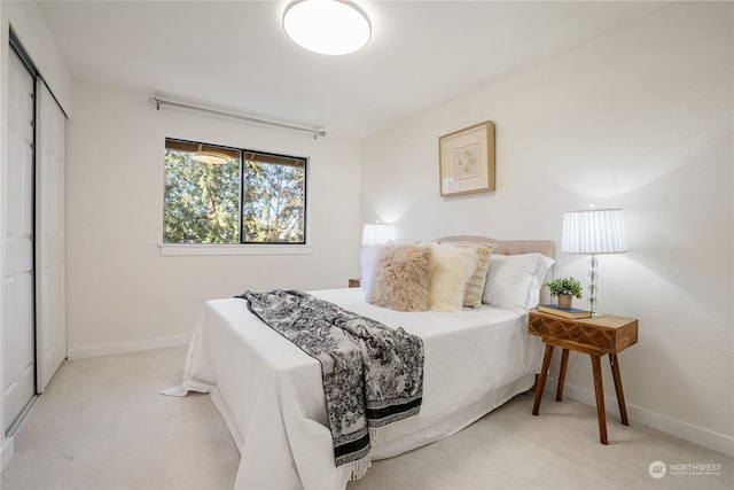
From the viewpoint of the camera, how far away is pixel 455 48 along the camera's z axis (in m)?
2.34

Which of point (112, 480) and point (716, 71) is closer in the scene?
point (112, 480)

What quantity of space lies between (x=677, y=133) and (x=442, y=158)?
166 centimetres

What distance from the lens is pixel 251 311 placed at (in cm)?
207

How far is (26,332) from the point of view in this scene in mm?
2086

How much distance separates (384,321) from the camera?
6.19ft

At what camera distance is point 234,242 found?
146 inches

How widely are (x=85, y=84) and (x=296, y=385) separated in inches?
128

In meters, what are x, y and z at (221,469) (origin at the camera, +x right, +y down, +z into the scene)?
(-0.64, 1.00, 1.53)

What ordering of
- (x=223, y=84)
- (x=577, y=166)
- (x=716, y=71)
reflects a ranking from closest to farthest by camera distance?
(x=716, y=71), (x=577, y=166), (x=223, y=84)

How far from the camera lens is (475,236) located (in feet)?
9.59

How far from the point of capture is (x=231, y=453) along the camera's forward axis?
1.65 meters

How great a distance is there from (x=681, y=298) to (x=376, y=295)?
1.69m

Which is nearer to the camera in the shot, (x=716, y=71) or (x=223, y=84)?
(x=716, y=71)

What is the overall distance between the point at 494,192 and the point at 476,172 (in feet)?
0.75

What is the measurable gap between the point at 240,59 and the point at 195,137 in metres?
1.19

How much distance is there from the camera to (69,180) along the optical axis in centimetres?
285

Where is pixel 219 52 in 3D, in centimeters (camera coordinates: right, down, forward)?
(-103, -135, 242)

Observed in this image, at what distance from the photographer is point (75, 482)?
4.73 ft

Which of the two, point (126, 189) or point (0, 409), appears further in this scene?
point (126, 189)

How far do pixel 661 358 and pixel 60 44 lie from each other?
427 centimetres

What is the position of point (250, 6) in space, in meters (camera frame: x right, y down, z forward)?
(-0.66, -1.35, 1.95)

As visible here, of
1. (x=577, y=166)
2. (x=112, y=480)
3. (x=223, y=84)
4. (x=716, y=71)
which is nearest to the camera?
(x=112, y=480)
